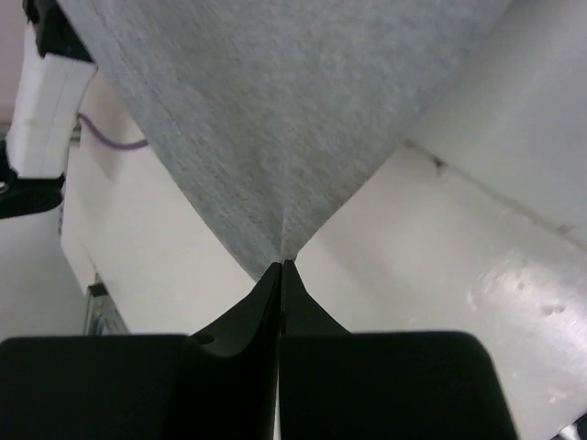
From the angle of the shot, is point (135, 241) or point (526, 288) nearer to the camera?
point (526, 288)

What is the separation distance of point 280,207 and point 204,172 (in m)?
0.039

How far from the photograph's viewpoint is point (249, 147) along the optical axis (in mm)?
165

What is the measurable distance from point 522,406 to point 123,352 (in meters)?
0.263

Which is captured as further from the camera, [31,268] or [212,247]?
[31,268]

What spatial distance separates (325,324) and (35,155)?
49.1cm

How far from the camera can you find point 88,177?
66.2 centimetres

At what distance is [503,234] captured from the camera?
21.6 cm

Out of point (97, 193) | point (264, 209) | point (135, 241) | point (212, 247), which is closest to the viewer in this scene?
point (264, 209)

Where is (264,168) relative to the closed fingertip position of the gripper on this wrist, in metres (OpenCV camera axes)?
(-0.009, -0.044, 0.015)

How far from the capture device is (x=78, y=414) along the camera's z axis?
0.098 feet

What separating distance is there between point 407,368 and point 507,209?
0.218m

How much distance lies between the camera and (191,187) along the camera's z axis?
167 mm

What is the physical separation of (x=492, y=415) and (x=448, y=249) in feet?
0.724

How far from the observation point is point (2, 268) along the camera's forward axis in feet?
2.532

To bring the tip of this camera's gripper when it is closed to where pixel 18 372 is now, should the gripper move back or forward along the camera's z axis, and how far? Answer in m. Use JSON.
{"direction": "back", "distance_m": 0.117}

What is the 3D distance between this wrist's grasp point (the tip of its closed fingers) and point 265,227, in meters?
0.022

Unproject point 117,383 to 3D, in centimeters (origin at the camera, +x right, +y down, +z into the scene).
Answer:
(-1.5, 1.4, 3.1)

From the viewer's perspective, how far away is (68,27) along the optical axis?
32.9cm

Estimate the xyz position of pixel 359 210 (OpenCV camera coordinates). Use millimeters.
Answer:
(49, -10, 276)

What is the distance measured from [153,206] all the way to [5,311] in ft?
1.893

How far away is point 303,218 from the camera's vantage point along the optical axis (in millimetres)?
160

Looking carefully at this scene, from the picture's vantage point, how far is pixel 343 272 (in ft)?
0.954

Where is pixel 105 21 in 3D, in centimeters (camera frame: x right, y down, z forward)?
(-8.8, -9.3, 16.5)

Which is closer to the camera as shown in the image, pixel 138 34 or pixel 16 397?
pixel 16 397

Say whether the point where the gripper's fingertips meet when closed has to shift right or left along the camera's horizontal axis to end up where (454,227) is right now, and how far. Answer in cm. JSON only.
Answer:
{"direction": "right", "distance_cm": 10.7}

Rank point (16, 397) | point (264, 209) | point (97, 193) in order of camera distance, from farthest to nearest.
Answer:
point (97, 193)
point (264, 209)
point (16, 397)
